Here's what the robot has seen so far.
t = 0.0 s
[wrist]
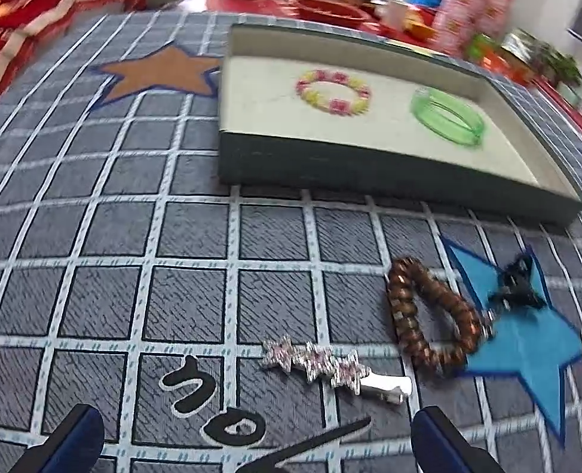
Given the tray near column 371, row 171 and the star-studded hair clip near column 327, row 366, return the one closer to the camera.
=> star-studded hair clip
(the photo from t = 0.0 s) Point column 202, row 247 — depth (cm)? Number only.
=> 17.3
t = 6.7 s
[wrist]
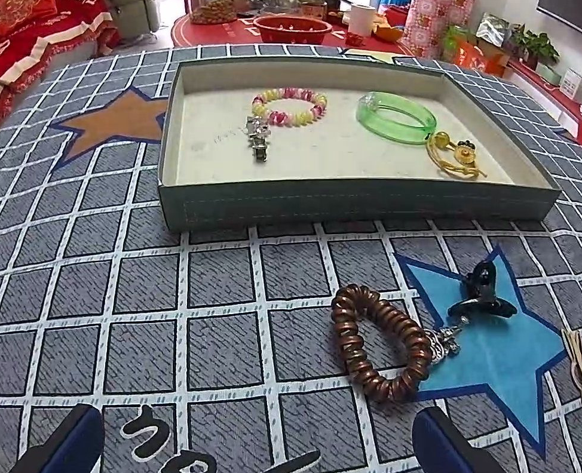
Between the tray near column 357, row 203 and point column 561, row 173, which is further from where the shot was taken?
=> point column 561, row 173
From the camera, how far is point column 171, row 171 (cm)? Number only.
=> 22.7
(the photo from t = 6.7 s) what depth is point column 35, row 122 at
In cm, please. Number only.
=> 32.0
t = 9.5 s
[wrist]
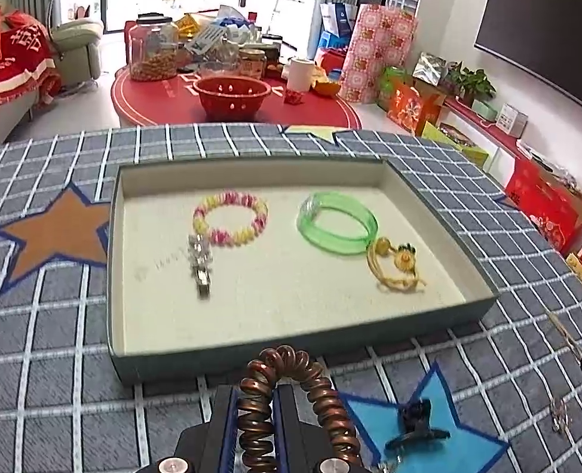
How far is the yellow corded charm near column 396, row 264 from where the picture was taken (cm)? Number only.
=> 31.5
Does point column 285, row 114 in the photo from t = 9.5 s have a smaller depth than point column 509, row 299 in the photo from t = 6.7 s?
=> no
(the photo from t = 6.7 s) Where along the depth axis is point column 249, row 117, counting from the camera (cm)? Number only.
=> 29.1
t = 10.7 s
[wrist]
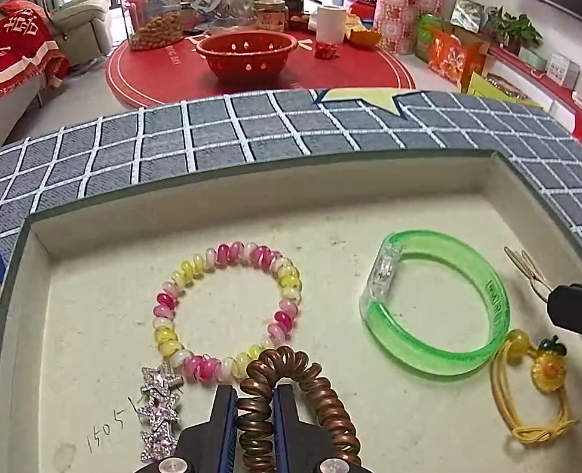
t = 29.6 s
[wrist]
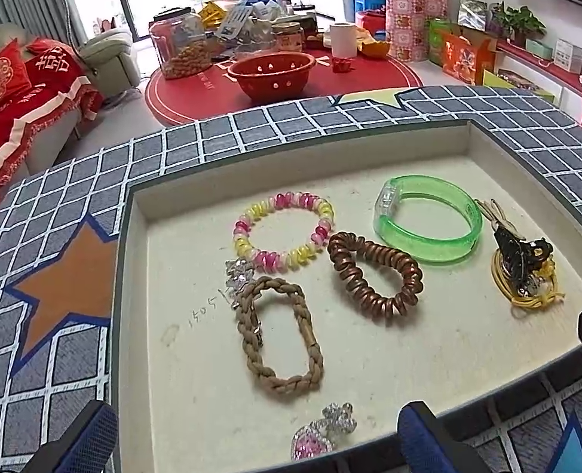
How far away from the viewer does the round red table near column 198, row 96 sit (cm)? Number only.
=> 83.0
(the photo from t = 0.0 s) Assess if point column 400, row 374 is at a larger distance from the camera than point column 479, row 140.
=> no
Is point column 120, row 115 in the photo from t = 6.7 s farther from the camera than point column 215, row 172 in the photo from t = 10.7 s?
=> yes
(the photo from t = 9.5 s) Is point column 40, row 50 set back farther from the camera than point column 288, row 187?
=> yes
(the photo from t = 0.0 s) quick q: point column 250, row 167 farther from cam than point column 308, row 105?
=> no
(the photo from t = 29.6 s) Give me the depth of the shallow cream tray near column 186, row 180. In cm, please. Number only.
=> 26.2
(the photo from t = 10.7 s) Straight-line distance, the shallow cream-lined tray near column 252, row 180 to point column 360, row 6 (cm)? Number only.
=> 257.8
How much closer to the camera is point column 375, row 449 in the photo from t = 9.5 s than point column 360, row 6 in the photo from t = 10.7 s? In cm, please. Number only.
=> 197.0
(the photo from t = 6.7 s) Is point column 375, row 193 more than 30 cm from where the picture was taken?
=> no
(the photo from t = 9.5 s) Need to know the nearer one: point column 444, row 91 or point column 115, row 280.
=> point column 115, row 280
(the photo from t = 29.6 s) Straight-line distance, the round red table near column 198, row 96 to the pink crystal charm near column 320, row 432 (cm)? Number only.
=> 84.3
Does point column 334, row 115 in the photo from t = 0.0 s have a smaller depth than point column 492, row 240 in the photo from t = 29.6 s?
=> no
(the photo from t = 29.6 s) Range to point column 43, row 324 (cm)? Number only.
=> 20.8
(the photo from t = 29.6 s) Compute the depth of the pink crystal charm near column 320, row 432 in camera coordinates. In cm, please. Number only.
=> 13.9
